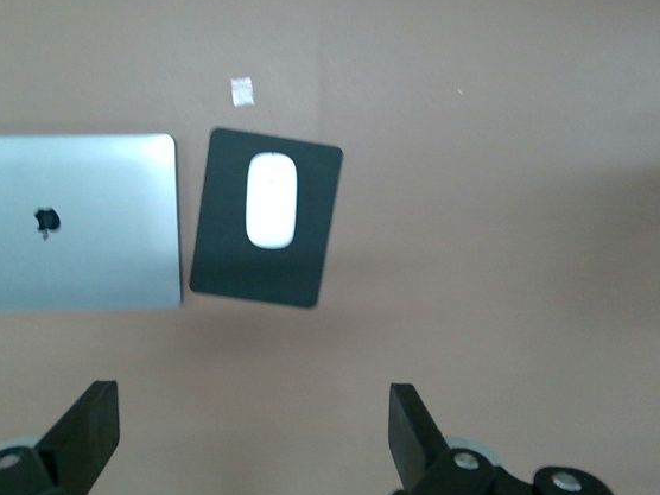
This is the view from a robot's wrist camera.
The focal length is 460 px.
<question>Suppose the white mouse was accidentally set down in the silver laptop's spot. To return it, should it go left or right in this view?</question>
<answer>right</answer>
<question>Seen from the camera, which direction should I sweep my arm to get from the silver laptop over to the white mouse: right or left?</question>
<answer>right</answer>
<question>From a fixed spot the same distance from both, which of the silver laptop or the white mouse would need more zoom to fill the frame?</question>
<answer>the white mouse</answer>
